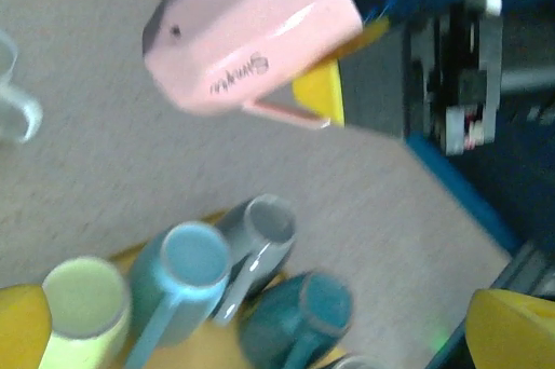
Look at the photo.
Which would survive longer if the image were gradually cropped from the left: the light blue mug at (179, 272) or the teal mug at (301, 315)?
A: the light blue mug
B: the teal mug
B
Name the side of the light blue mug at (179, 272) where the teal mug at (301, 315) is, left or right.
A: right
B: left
A
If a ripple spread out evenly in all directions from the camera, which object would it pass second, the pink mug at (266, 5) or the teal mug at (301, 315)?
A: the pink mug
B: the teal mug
B
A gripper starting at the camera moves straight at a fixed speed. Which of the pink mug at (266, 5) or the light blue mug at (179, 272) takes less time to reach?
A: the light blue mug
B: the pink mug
B
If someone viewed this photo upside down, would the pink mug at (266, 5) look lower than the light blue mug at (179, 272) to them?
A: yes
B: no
A
